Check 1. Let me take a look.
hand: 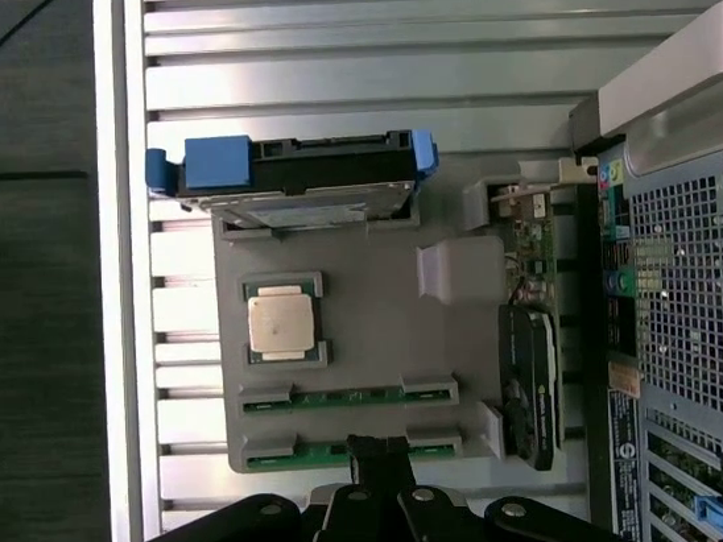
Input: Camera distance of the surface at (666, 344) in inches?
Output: 11.2 inches
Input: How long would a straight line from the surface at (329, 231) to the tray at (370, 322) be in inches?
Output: 2.7 inches
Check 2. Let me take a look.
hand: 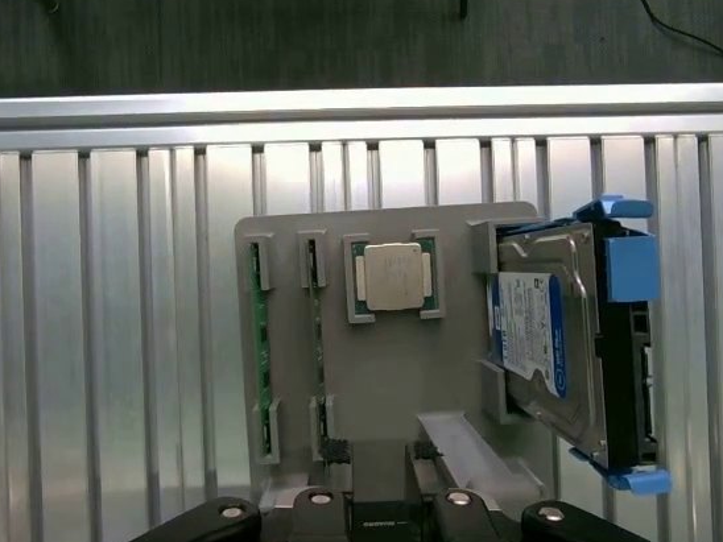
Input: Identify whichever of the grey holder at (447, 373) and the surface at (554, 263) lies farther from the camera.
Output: the grey holder at (447, 373)
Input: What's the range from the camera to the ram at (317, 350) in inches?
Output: 13.7 inches
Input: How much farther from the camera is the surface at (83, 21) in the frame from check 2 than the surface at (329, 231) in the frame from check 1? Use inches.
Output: 32.2 inches
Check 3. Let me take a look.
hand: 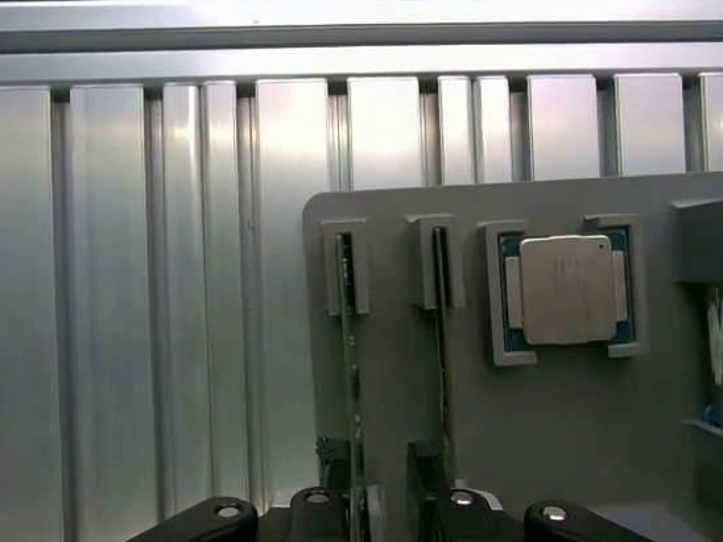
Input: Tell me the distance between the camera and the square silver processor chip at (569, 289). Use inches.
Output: 8.2 inches
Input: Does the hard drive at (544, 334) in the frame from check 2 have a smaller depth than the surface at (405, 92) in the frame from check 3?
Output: nope
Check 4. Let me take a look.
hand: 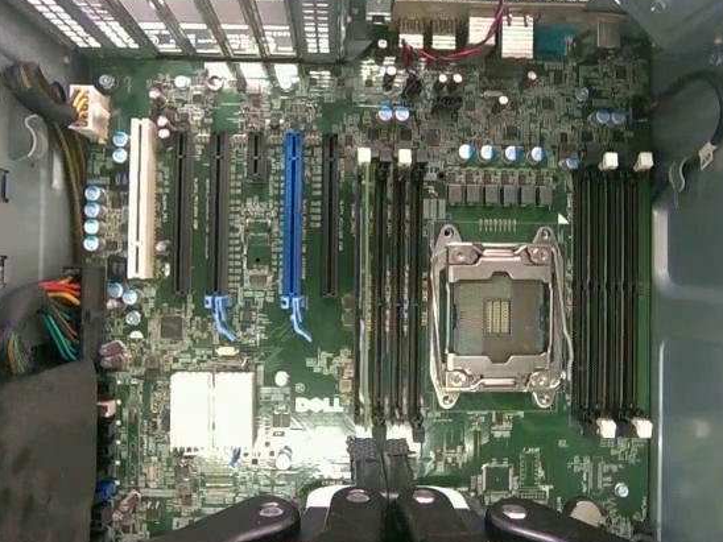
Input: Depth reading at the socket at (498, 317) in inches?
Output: 11.7 inches
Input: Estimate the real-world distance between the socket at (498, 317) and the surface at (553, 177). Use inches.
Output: 3.4 inches
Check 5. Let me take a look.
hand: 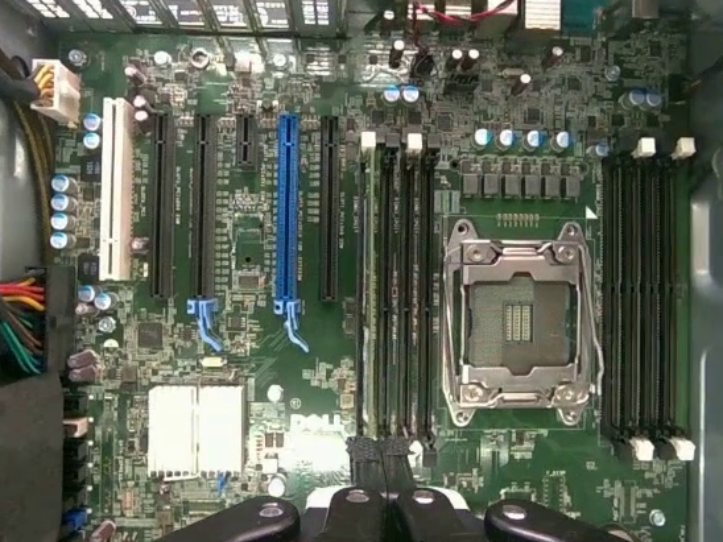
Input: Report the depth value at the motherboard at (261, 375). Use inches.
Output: 10.2 inches
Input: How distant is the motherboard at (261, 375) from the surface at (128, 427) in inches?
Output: 2.8 inches
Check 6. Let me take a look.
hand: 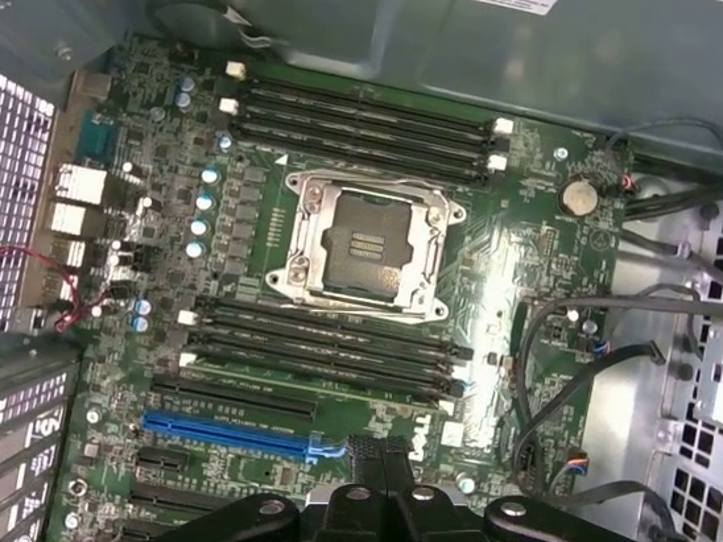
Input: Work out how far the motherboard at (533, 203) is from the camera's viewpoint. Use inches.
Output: 11.8 inches
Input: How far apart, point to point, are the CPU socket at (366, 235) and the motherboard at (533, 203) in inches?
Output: 3.9 inches
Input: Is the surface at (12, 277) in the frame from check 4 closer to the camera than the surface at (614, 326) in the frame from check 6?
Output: yep
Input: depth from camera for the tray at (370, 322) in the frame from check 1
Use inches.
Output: 14.2 inches
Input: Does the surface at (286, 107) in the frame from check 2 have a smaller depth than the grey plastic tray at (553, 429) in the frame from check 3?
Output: nope
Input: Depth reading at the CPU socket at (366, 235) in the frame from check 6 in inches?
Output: 11.5 inches
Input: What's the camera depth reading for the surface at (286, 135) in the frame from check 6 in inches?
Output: 11.5 inches
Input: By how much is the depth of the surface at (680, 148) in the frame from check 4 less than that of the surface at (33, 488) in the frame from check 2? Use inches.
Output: 2.7 inches
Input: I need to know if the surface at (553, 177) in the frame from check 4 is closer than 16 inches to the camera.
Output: yep
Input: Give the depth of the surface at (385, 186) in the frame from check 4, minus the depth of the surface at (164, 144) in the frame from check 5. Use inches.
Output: 1.8 inches
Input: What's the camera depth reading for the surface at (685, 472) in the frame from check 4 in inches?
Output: 10.9 inches
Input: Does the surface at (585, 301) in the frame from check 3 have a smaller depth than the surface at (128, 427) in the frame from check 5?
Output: yep
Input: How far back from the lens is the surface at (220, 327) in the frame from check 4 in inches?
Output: 10.9 inches
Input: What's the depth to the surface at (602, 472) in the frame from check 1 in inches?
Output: 14.0 inches
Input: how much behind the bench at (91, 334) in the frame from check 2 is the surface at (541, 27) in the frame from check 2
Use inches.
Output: 35.8 inches
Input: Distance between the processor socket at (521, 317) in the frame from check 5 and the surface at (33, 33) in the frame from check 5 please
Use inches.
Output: 10.9 inches
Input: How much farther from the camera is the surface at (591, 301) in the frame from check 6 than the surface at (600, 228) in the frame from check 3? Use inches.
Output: 2.0 inches
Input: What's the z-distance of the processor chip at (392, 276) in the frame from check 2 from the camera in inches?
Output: 13.4 inches
